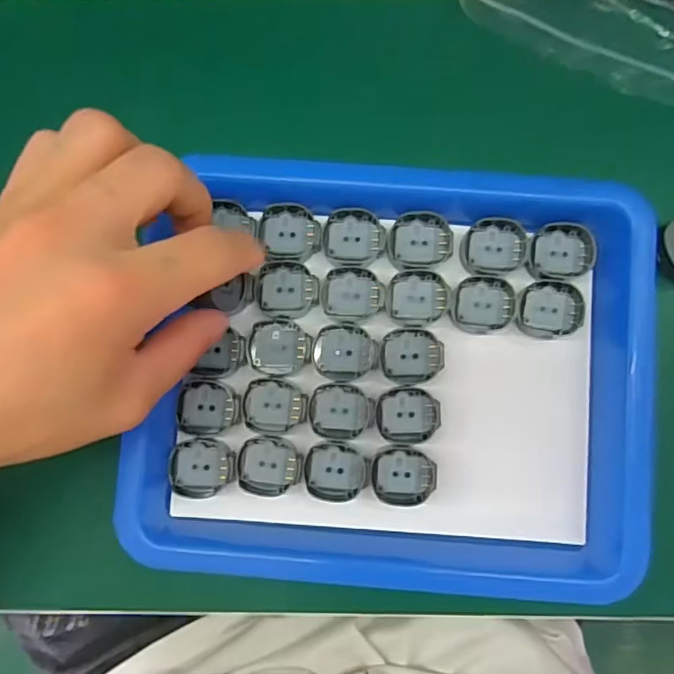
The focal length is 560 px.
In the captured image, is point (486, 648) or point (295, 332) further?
point (486, 648)

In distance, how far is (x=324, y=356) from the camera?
0.820 ft

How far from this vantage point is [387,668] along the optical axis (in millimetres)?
311

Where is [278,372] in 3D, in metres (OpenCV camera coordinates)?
(-0.026, 0.016, 0.251)

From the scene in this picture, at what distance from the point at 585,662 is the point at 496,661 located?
0.308 ft

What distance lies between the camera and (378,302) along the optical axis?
0.251 m

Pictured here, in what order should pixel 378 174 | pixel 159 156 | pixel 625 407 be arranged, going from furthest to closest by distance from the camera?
pixel 378 174 → pixel 625 407 → pixel 159 156

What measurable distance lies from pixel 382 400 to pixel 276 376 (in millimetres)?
48

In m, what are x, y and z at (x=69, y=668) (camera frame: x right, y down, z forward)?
(-0.163, 0.202, 0.342)

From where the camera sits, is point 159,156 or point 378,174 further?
point 378,174

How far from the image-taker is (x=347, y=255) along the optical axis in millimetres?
253

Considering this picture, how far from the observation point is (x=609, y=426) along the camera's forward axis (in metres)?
0.245

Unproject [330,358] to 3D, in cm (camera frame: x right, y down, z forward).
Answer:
(-0.3, 1.0, 25.0)

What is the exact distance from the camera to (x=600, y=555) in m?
0.233

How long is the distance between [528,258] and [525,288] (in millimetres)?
14

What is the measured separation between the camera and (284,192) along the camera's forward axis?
267 mm

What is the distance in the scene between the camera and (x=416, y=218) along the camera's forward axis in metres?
0.254

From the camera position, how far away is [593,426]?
251 mm

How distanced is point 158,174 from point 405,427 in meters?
0.143

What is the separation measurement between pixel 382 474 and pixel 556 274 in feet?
0.390

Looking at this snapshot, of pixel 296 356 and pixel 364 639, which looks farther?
pixel 364 639

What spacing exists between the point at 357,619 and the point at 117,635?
150 mm

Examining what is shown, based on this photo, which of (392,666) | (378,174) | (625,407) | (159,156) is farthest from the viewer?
(392,666)
